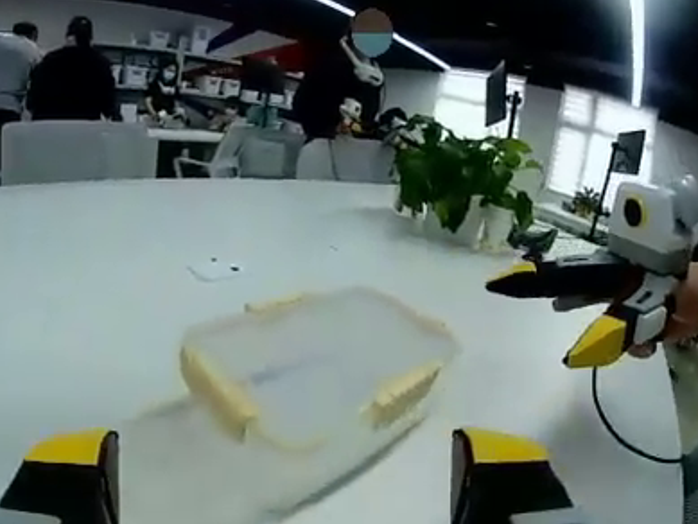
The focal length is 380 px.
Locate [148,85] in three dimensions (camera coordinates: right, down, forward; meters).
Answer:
(-2.775, -2.524, 4.400)

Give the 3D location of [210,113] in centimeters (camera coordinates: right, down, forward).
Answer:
(-186.0, -204.8, 469.5)

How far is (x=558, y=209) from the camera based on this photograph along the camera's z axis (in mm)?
4296

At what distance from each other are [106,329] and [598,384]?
21.12 inches

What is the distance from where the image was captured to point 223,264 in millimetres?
479

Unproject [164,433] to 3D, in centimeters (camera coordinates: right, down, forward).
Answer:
(-11.5, 11.1, 20.4)

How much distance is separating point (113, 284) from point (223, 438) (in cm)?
24.7

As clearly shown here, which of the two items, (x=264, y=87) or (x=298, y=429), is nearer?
(x=298, y=429)

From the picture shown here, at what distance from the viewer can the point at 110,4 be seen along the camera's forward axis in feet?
11.422

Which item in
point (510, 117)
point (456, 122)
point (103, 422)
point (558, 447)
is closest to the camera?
point (103, 422)

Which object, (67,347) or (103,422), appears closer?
(103,422)

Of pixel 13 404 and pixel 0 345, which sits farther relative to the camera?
pixel 0 345

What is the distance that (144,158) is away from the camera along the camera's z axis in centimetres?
92.5

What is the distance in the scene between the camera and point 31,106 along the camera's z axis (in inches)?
58.78

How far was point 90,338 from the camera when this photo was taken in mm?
265

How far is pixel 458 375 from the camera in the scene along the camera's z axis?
13.73 inches

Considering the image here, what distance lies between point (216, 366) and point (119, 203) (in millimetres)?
626

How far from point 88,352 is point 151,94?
480.8 cm

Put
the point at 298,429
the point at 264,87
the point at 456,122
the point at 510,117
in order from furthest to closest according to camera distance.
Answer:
the point at 456,122 > the point at 264,87 > the point at 510,117 > the point at 298,429

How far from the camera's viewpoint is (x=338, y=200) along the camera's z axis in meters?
1.086

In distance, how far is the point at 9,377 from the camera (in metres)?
0.186

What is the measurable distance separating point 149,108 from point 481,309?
181.33 inches

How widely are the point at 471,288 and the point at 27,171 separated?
100.4cm
